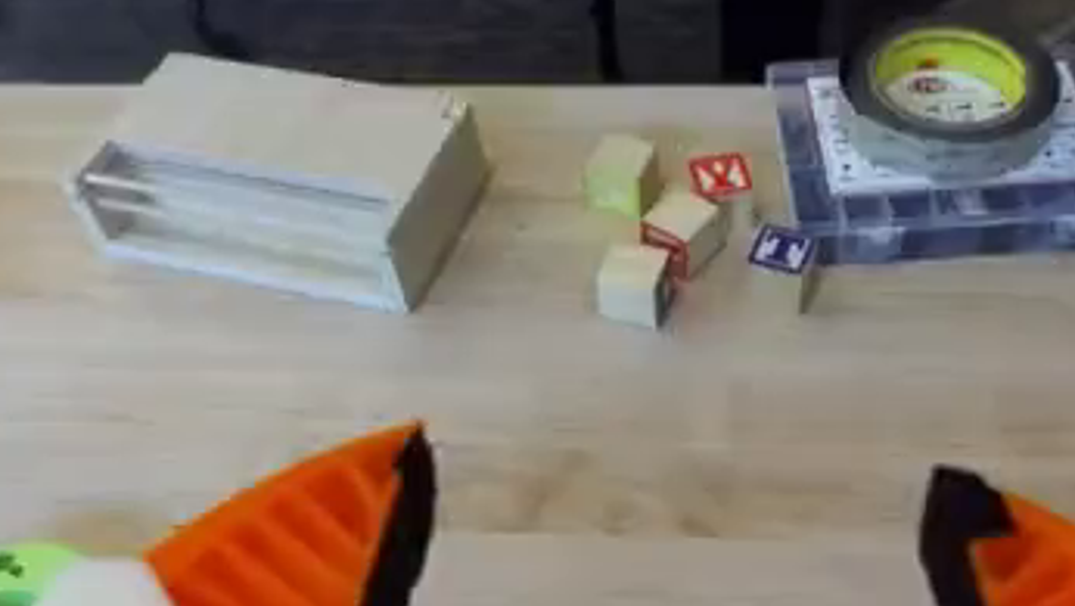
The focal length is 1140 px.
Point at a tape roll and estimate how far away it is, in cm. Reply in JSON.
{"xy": [952, 85], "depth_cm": 62.3}
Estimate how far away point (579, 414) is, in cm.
54.7
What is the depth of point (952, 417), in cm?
53.8
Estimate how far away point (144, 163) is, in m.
0.601
